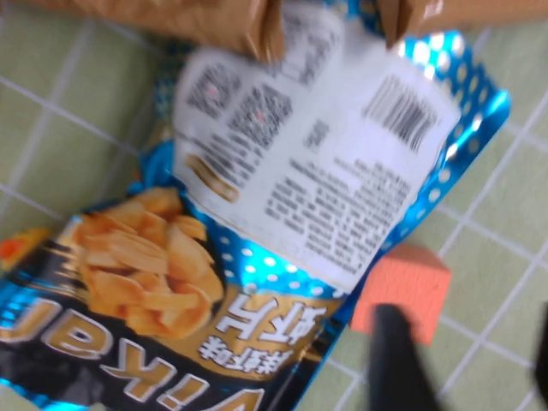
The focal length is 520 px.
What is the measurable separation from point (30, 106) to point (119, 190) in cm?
5.2

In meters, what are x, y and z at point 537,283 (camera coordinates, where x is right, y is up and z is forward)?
(0.123, -0.031, 0.243)

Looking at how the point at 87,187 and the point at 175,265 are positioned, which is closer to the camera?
the point at 175,265

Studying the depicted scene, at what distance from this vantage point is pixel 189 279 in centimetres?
19.4

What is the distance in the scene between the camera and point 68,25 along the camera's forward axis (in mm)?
224

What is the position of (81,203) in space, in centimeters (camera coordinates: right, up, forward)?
(-8.8, 0.6, 24.3)

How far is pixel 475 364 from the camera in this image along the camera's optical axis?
0.254 meters

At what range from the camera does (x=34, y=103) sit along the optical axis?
9.10 inches

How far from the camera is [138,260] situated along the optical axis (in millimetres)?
193

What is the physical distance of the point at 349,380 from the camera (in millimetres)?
264

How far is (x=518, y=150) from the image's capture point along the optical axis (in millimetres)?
230

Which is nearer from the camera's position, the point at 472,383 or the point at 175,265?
the point at 175,265

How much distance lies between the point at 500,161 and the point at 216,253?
5.25 inches

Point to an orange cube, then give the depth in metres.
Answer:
(403, 288), 0.215 metres

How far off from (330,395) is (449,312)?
0.073 m

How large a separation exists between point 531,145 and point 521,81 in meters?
0.028

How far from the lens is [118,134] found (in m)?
0.235

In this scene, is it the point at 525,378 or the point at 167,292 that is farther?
the point at 525,378
